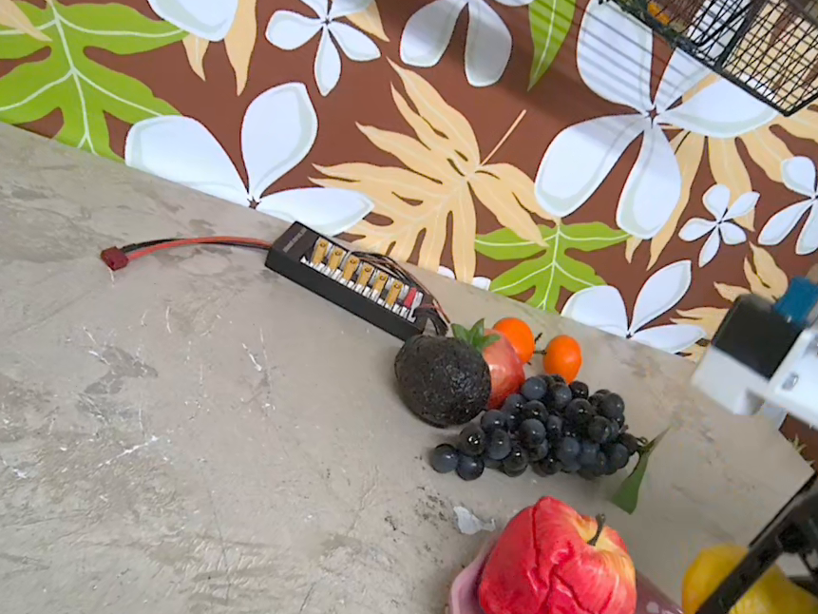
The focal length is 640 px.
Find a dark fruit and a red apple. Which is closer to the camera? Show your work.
Dark fruit: at (439, 370), depth ≈ 42.8 cm
Red apple: at (559, 580), depth ≈ 29.4 cm
Compare the depths: 29.4 < 42.8
Closer to the camera: red apple
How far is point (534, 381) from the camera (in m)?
0.477
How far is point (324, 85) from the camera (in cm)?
57.3
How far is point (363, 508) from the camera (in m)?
0.367
